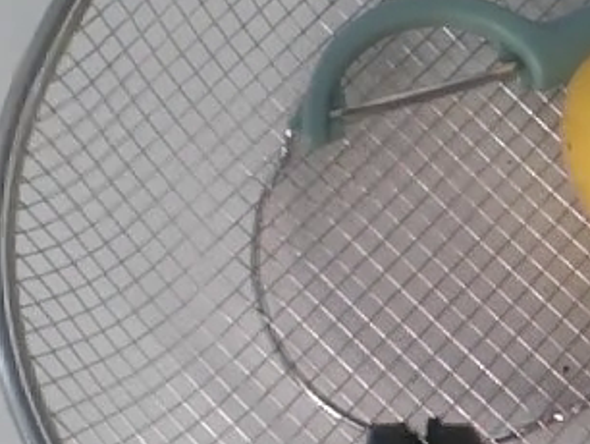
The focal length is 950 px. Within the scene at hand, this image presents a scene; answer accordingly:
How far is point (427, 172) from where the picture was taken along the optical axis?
0.267 m

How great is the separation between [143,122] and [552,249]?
0.388ft

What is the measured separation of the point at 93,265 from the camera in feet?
0.903

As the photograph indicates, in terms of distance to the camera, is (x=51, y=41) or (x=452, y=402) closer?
(x=51, y=41)

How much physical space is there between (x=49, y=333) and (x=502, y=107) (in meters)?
0.142

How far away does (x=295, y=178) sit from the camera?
0.267 meters

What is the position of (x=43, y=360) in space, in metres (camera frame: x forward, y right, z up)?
(0.271, -0.068, -0.038)

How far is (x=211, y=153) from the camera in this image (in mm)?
266

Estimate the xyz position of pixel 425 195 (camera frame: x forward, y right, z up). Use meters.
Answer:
(0.266, 0.037, 0.007)

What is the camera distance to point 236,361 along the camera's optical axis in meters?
0.261

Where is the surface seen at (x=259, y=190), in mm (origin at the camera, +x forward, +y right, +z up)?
(266, -10, 9)

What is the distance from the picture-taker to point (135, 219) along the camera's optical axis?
0.872ft

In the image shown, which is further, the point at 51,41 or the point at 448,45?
the point at 448,45

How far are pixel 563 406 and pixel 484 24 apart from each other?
0.107 meters

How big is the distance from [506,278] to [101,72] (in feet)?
0.399

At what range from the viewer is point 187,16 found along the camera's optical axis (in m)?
0.262

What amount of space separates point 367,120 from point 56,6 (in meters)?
0.092

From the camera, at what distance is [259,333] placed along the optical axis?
0.262 m

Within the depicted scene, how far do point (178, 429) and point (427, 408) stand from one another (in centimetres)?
6.8

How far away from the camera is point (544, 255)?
26.1 centimetres

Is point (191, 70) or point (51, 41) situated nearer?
point (51, 41)
